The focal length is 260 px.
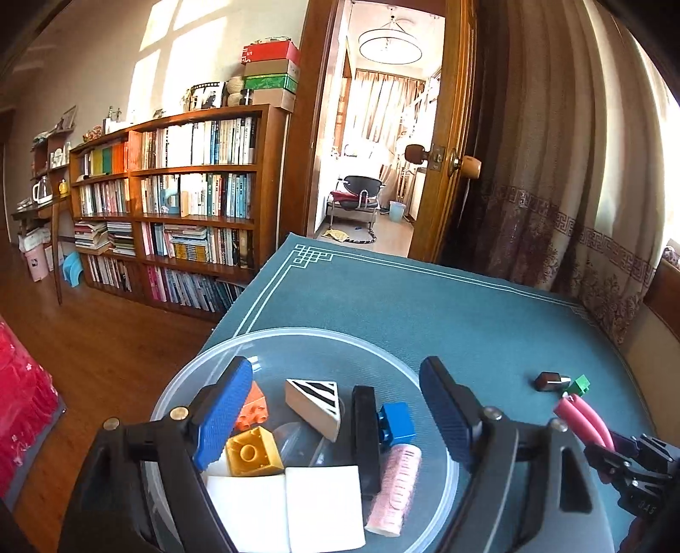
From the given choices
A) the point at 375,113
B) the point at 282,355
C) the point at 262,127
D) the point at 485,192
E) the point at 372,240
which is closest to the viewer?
the point at 282,355

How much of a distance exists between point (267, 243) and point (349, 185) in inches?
70.40

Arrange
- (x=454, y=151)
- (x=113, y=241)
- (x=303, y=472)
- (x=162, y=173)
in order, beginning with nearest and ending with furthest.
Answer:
(x=303, y=472)
(x=454, y=151)
(x=162, y=173)
(x=113, y=241)

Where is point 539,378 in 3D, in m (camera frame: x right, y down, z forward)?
(0.255, 0.110, 0.239)

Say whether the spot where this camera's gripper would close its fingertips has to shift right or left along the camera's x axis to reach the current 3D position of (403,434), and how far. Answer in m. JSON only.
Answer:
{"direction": "right", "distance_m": 0.050}

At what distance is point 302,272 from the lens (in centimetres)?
40.8

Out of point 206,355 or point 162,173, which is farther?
point 162,173

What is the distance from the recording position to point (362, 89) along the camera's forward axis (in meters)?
3.444

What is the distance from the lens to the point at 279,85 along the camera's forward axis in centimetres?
79.4

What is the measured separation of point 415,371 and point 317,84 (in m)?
1.201

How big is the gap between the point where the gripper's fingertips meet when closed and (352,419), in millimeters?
86

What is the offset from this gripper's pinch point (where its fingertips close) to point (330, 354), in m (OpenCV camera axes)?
(-0.004, 0.025, 0.109)

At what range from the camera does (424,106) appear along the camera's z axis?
3095mm

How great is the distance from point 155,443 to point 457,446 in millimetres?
95

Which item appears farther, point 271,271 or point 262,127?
point 262,127

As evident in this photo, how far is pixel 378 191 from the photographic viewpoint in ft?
8.827

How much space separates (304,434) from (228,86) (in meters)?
1.304

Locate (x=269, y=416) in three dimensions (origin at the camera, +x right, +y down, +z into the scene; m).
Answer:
(-0.054, 0.104, 0.195)

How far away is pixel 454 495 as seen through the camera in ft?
0.389

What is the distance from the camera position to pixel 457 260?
0.911m

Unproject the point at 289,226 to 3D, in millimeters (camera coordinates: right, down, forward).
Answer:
(-224, -316, 1253)

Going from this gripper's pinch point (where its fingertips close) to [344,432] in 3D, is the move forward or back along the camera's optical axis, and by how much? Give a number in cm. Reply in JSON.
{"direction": "forward", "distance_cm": 5.9}

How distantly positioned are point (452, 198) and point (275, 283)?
606 millimetres

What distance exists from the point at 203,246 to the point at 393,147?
3831mm

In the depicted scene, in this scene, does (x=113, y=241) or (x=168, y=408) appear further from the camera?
(x=113, y=241)

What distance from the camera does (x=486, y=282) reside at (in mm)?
472

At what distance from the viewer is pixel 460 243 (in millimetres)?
894
